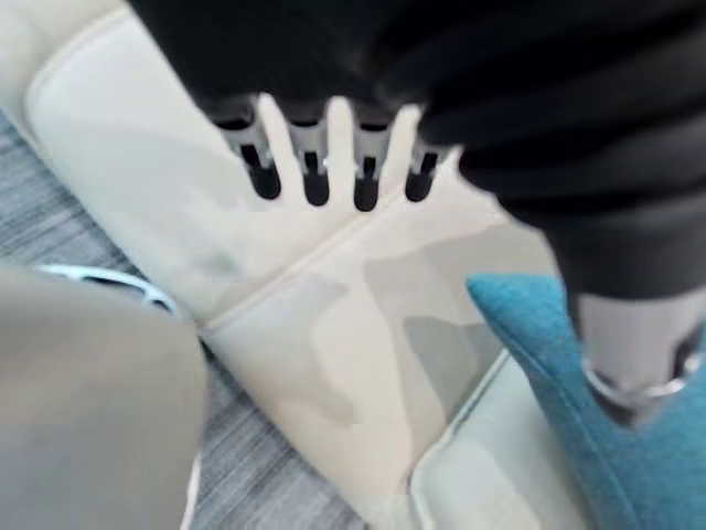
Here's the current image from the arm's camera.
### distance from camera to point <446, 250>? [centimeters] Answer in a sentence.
Seen from the camera, point <446, 250> lies at a depth of 26.5 centimetres.

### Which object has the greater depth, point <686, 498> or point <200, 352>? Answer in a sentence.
Between point <686, 498> and point <200, 352>, the one lying at greater depth is point <200, 352>.

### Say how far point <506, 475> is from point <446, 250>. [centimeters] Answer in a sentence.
The estimated distance from point <446, 250> to point <506, 475> is 16.6 centimetres.

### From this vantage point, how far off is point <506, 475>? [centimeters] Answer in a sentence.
The depth at point <506, 475> is 22.8 centimetres.

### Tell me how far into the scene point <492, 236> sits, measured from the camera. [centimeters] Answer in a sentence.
In camera coordinates, point <492, 236> has a depth of 28.2 centimetres.

